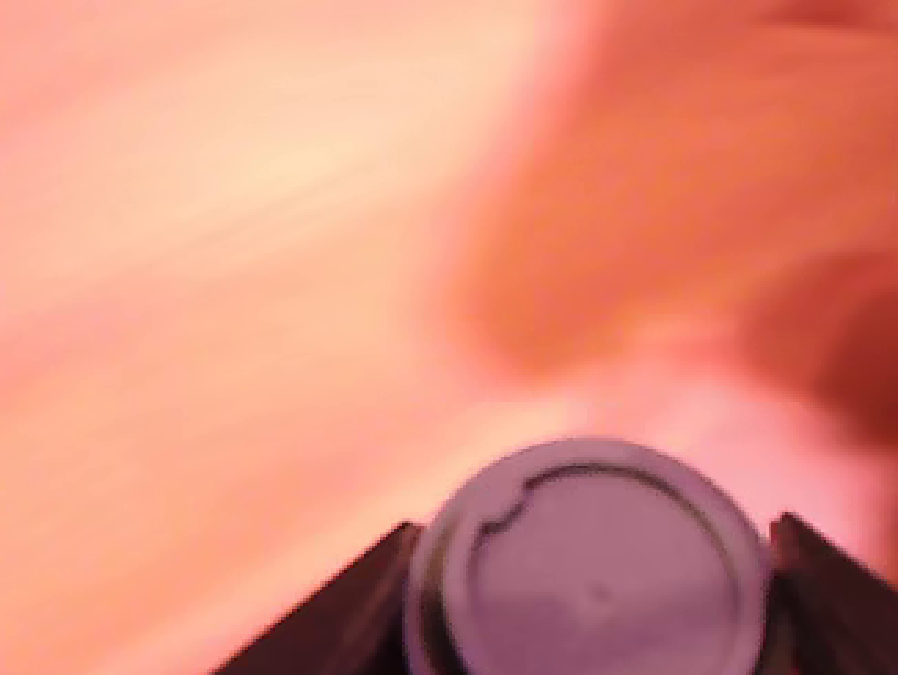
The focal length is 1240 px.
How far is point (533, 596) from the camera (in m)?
0.109
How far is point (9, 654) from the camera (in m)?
0.171
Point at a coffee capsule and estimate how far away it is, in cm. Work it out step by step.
Location: (590, 632)
Endpoints: (411, 674), (770, 597)
Size in pixels = sqrt((770 - 411)**2 + (674 - 597)**2) = 367 px
True size ~ 3.2 cm
Depth = focal length * true size / size in pixels = 1240 * 3.2 / 367 = 10.8 cm
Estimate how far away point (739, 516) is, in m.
0.115
